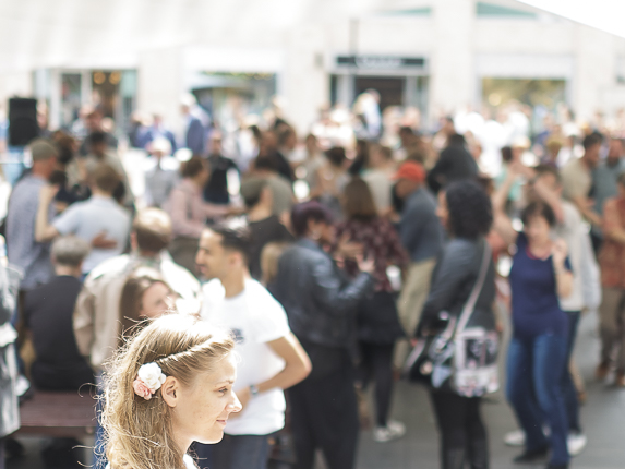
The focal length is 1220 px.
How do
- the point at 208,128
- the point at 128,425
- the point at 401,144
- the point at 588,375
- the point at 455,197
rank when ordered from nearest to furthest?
the point at 128,425, the point at 455,197, the point at 588,375, the point at 401,144, the point at 208,128

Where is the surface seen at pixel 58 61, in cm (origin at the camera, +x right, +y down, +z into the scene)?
(-241, -163, 1195)

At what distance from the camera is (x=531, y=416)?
784 cm

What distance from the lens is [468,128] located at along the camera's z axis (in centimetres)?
2156

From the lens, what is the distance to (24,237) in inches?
378

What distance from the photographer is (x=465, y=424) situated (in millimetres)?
6843

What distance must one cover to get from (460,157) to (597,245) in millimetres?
2783

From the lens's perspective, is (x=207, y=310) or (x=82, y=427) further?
(x=82, y=427)

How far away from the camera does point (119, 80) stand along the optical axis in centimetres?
4207

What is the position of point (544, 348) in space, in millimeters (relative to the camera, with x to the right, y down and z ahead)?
(1428, 700, 7454)

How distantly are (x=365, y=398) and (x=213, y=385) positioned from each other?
22.5 feet

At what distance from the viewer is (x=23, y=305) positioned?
25.8 feet

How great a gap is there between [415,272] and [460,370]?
2.39 metres

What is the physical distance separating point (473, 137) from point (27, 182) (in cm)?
1024

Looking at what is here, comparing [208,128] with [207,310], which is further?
[208,128]

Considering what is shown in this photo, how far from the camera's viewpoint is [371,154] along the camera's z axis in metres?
11.6

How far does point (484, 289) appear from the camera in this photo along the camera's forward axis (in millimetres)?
6826

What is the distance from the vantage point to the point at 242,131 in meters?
22.2

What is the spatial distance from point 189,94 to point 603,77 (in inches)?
531

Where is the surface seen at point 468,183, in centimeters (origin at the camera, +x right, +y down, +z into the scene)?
(88, -28, 691)

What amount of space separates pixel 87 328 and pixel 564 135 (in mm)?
12213

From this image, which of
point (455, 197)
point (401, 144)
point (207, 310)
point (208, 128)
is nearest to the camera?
point (207, 310)

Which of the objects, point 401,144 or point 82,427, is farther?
point 401,144
